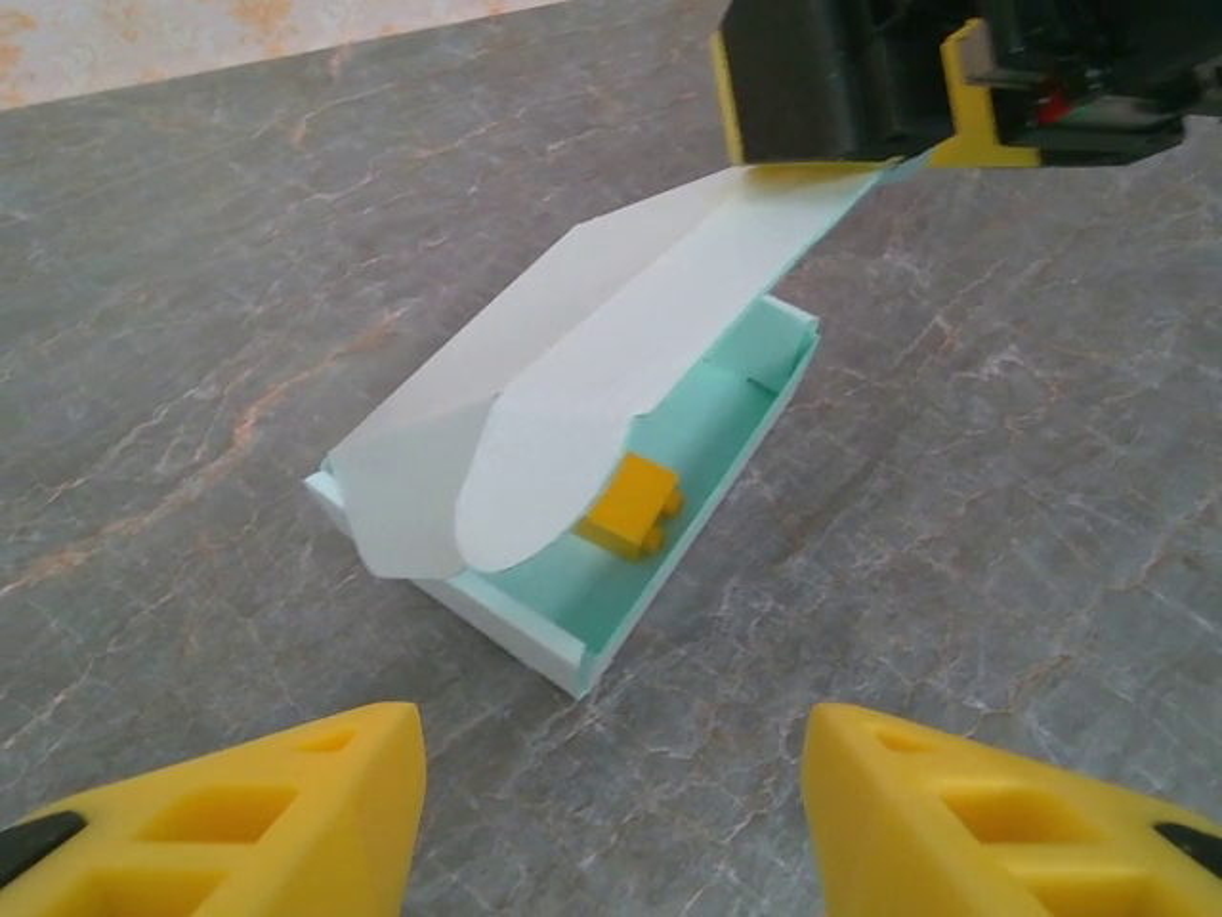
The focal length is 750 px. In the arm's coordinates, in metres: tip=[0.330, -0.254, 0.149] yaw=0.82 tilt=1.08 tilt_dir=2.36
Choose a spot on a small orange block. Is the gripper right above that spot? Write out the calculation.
Small orange block: at (642, 495)
Where the gripper would land: (587, 880)
Gap right in the image ≈ 0.015 m
Gap up in the image ≈ 0.114 m
Image right, in the arm's axes = (cos(yaw), sin(yaw)) = (cos(0.82), sin(0.82)) = (0.682, 0.731)
Image up, in the arm's axes = (-sin(yaw), cos(yaw)) = (-0.731, 0.682)
Move = gap right * image right + gap up * image up = 0.015 * (0.682, 0.731) + 0.114 * (-0.731, 0.682) = (-0.073, 0.089) m
Target = tip + move = (0.330, -0.254) + (-0.073, 0.089) = (0.257, -0.165) m
Distance to move = sqrt((-0.073)^2 + 0.089^2) = 0.115 m
Lined up (within 0.02 m)? 0.115 >= 0.02, so no
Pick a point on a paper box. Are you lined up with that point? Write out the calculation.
Paper box: at (642, 342)
Where the gripper would land: (587, 880)
Gap right in the image ≈ 0.006 m
Gap up in the image ≈ 0.083 m
Image right, in the arm's axes = (cos(yaw), sin(yaw)) = (cos(0.82), sin(0.82)) = (0.682, 0.731)
Image up, in the arm's axes = (-sin(yaw), cos(yaw)) = (-0.731, 0.682)
Move = gap right * image right + gap up * image up = 0.006 * (0.682, 0.731) + 0.083 * (-0.731, 0.682) = (-0.057, 0.061) m
Target = tip + move = (0.330, -0.254) + (-0.057, 0.061) = (0.273, -0.193) m
Distance to move = sqrt((-0.057)^2 + 0.061^2) = 0.083 m
Lined up (within 0.02 m)? 0.083 >= 0.02, so no
